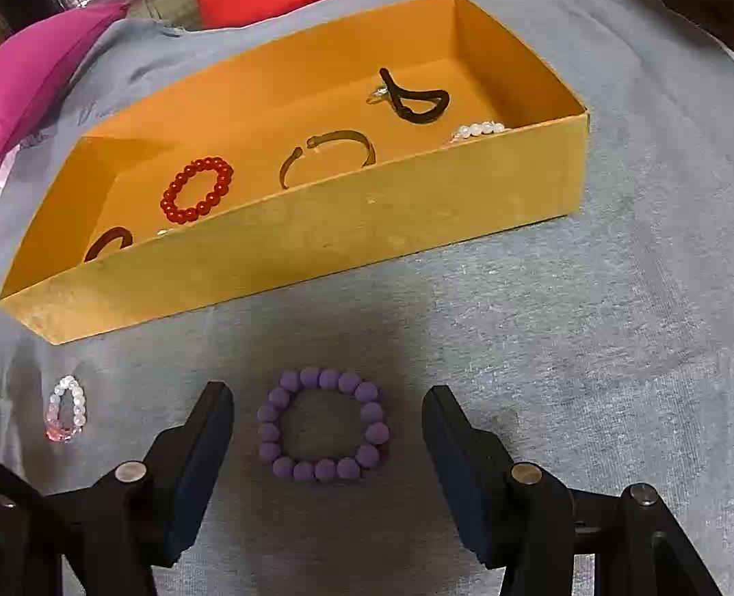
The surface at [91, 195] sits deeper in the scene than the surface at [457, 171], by 152 mm.
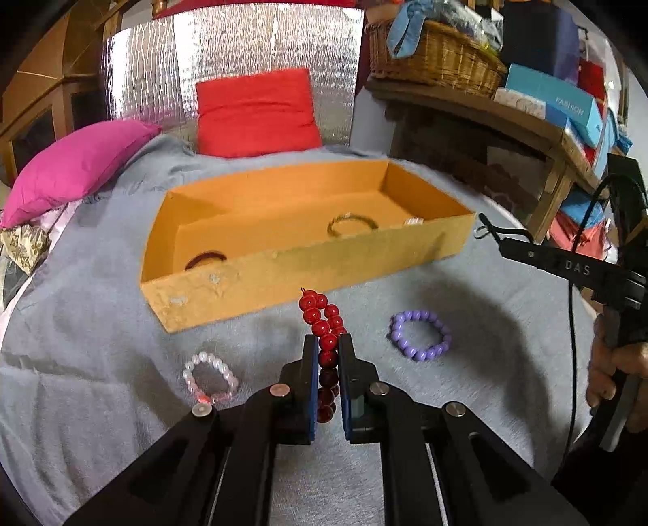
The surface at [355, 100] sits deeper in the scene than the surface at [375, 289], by 592 mm.
